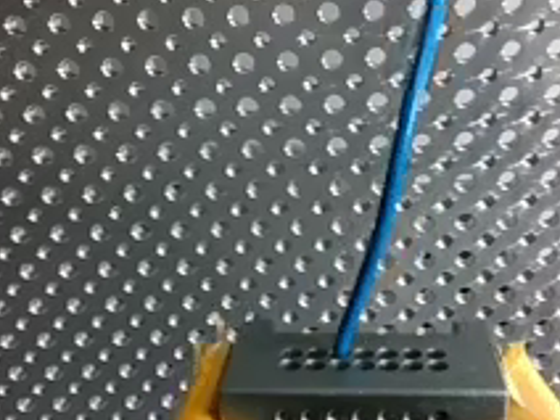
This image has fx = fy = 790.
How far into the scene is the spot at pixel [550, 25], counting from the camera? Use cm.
34.5 cm from the camera.
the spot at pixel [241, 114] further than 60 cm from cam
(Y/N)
N
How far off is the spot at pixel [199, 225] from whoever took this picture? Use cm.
Roughly 39.7 cm from the viewpoint.
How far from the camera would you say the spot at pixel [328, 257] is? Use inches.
I'd say 15.6 in.
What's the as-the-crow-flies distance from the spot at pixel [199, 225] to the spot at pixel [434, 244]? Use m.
~0.116 m
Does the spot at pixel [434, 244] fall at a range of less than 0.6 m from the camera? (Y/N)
Y
